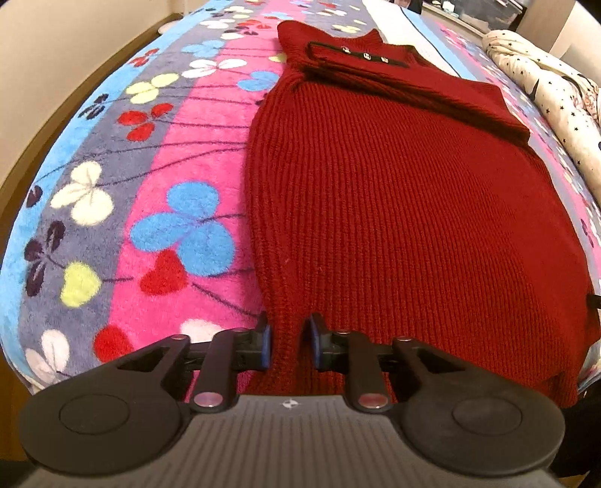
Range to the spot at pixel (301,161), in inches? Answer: About 8.9 inches
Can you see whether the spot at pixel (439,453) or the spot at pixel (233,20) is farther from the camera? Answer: The spot at pixel (233,20)
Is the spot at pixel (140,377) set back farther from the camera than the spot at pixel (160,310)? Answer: No
